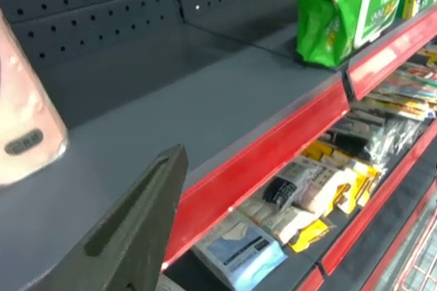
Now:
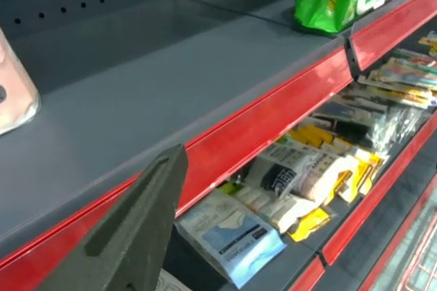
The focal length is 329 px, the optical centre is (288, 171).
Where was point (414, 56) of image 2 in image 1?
[412, 67]
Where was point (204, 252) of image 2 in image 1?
[209, 263]
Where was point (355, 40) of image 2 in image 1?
[352, 73]
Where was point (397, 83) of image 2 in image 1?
[395, 95]
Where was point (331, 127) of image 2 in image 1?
[331, 139]
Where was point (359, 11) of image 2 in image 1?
[356, 46]
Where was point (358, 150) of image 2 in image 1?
[357, 163]
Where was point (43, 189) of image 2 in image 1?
[78, 224]
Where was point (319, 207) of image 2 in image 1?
[319, 219]
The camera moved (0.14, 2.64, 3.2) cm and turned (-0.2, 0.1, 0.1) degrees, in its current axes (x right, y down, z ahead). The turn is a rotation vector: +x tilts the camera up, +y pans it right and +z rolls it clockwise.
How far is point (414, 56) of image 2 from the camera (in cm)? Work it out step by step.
In image 1: (412, 67)
Lens distortion: small
Without the rotation = (412, 67) rotated by (0.2, -0.1, -0.1) degrees = (411, 66)
Disparity in y = 66 − 56 = 10 px
Pixels from centre = 66 − 171 = -105 px
Depth = (focal length × move down − pixels from centre × move ahead) ÷ disparity = (329 × 2.64 − (-105) × 3.2) ÷ 10 = (868.56 − (-336)) ÷ 10 = 1204.56 ÷ 10 = 120.5 cm
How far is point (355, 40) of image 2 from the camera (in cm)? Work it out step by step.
In image 1: (352, 73)
Lens distortion: small
Without the rotation = (352, 73) rotated by (0.2, -0.1, -0.1) degrees = (351, 72)
Disparity in y = 72 − 40 = 32 px
Pixels from centre = 72 − 171 = -99 px
Depth = (focal length × move down − pixels from centre × move ahead) ÷ disparity = (329 × 2.64 − (-99) × 3.2) ÷ 32 = (868.56 − (-316.8)) ÷ 32 = 1185.36 ÷ 32 = 37.0 cm
